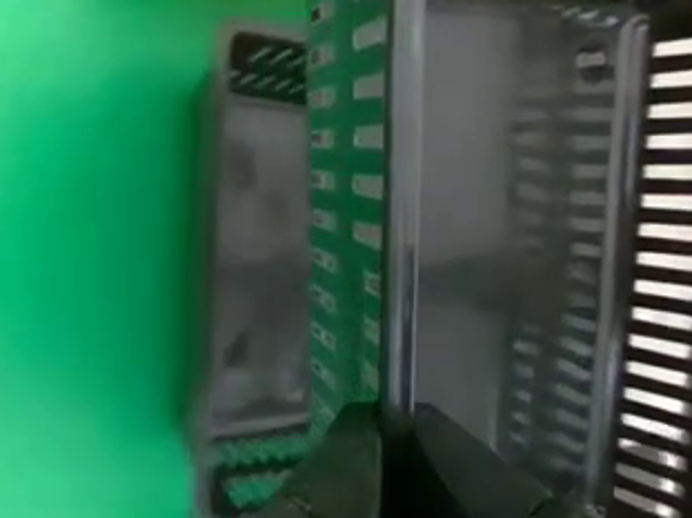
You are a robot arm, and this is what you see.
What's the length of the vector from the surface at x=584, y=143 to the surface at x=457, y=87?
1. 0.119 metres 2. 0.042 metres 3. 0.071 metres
2
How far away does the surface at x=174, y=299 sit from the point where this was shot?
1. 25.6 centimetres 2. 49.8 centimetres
1
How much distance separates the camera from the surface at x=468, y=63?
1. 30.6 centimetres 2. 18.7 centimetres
2
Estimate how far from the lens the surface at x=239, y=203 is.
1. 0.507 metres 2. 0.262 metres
2
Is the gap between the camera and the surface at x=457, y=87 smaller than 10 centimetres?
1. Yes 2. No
2
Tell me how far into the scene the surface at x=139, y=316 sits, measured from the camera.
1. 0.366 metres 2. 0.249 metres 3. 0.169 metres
2
